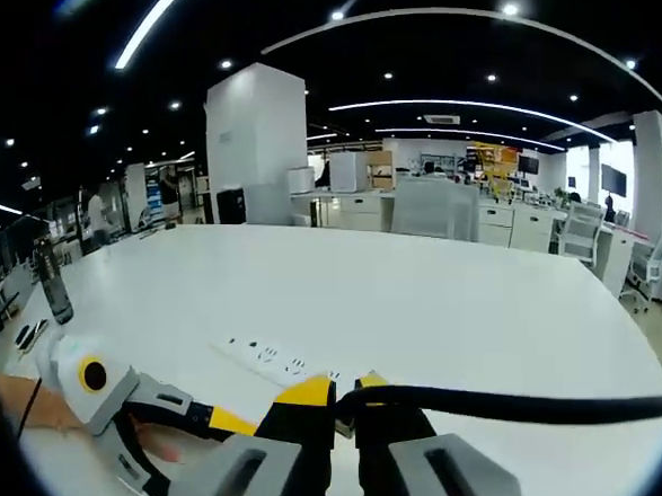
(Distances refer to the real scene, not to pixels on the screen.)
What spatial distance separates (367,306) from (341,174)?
2.027m

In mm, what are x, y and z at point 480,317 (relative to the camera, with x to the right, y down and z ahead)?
(223, 101, 294)

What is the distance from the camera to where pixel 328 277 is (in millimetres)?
470

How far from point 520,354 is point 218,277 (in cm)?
57.7

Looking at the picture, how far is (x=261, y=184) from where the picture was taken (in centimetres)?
264.5

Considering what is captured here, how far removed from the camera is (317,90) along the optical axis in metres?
3.888

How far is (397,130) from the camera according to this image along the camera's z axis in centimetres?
502.3

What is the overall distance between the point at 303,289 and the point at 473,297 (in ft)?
0.996

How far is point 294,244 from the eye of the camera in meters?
0.710

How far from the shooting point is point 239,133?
249.9 cm

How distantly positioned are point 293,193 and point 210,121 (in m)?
1.758

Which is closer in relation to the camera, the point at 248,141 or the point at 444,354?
the point at 444,354

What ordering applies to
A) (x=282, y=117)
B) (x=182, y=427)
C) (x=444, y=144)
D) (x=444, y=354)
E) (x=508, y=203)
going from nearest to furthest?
(x=182, y=427) → (x=444, y=354) → (x=508, y=203) → (x=282, y=117) → (x=444, y=144)

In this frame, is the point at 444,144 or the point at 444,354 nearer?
the point at 444,354

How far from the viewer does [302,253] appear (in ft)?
2.049

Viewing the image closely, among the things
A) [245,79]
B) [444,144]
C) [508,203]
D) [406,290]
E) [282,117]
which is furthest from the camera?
[444,144]

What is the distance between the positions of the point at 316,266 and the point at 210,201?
3299mm

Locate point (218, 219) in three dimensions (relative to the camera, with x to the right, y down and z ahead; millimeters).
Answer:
(-1559, -412, 3021)

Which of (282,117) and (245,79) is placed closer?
(245,79)

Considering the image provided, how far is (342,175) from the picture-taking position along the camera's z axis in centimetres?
221.3

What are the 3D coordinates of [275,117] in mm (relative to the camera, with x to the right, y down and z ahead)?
(-705, -1635, 2610)

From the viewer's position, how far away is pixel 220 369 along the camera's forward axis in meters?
0.235

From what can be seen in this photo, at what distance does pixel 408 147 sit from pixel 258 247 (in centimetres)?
538.0
